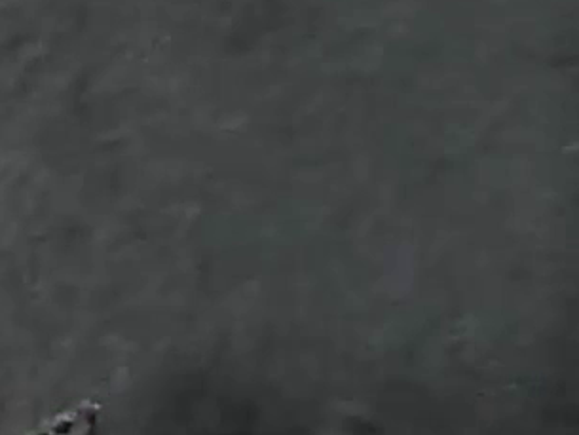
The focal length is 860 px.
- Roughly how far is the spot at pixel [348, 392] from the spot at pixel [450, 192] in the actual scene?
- 36 mm
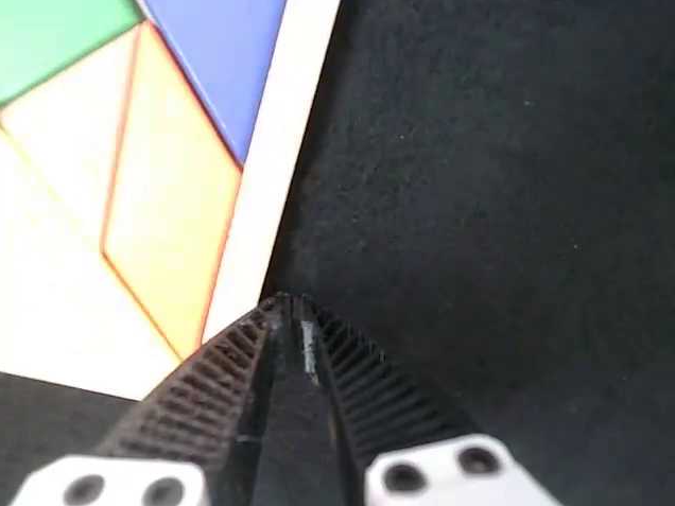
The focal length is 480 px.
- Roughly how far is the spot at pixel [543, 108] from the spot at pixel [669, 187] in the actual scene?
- 37 mm
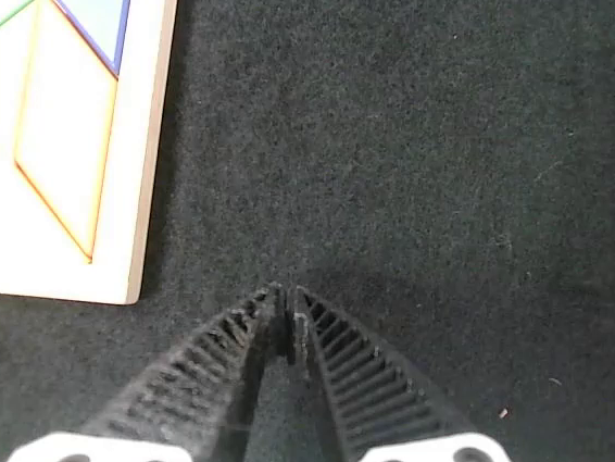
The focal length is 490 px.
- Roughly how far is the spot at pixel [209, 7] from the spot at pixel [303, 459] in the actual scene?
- 133 mm
